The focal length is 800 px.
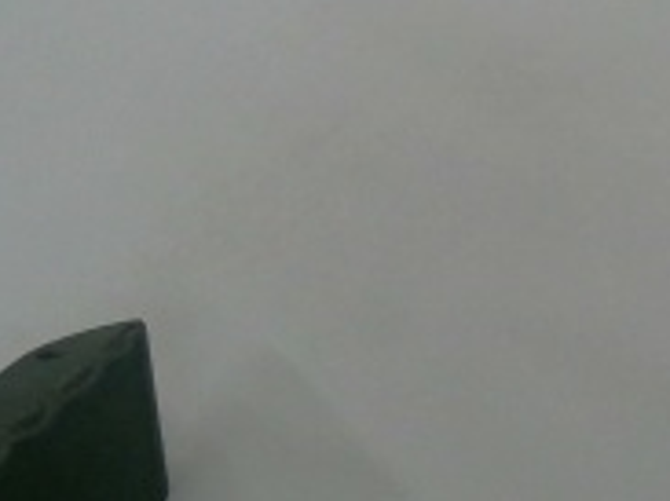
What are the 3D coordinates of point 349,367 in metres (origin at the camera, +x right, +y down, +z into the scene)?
(0.002, 0.015, 0.103)

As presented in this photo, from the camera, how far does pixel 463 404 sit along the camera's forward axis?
0.322ft

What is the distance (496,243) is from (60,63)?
0.077 m

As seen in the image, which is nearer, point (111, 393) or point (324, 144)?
point (111, 393)

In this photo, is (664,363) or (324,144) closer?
(664,363)

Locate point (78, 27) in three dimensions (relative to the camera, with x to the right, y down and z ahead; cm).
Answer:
(-4.1, -3.6, 14.1)

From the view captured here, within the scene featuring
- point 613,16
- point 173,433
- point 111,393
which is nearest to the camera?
point 111,393

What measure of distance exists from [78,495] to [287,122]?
0.068 metres

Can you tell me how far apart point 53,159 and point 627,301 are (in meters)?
0.086

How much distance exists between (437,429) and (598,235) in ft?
0.118

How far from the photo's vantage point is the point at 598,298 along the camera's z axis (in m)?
0.103

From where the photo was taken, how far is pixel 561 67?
0.406ft

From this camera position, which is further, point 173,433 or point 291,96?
point 291,96

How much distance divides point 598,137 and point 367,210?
0.119 feet

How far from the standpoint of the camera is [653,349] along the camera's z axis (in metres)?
0.098

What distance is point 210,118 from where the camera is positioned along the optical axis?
5.02 inches

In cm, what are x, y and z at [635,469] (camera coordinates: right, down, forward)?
(3.6, 2.7, 9.0)

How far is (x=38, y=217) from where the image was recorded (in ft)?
0.401

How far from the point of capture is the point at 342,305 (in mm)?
108

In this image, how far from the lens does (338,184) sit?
11.8 centimetres

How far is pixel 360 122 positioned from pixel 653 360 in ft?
0.184

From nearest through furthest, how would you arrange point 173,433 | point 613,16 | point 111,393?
point 111,393 → point 173,433 → point 613,16

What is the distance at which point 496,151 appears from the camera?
0.384 ft
